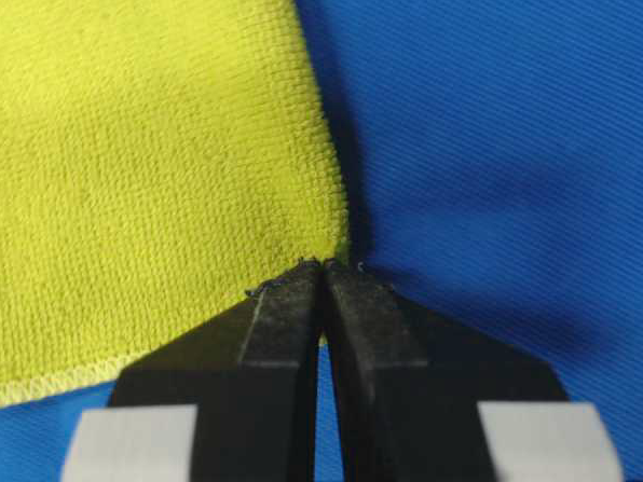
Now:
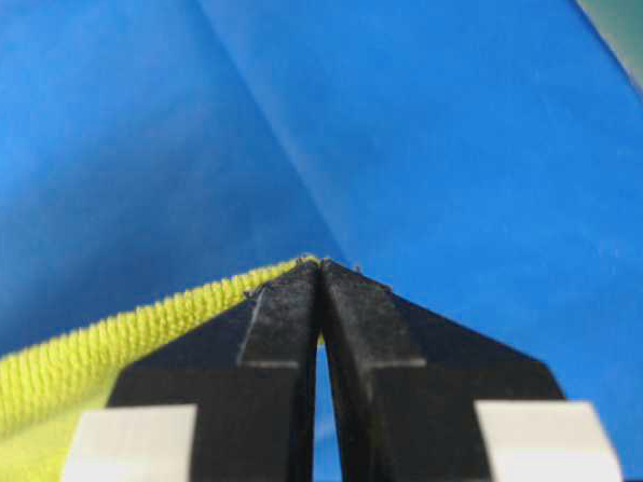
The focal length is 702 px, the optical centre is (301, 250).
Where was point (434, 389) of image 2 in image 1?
on the gripper
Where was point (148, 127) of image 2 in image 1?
out of view
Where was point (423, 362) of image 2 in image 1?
on the gripper
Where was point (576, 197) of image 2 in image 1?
out of view
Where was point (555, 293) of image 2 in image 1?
out of view
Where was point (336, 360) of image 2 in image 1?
on the gripper
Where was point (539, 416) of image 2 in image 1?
on the gripper
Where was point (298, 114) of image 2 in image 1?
out of view
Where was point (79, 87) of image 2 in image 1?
out of view
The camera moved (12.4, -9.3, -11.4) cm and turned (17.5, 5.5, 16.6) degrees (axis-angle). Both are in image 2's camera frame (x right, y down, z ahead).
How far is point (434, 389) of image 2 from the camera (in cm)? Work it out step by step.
In image 1: it moves with the camera, so can't triangulate
Depth ≈ 8.1 cm
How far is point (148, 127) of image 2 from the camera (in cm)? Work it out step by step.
In image 1: out of view, so can't triangulate
Depth ≈ 34.5 cm
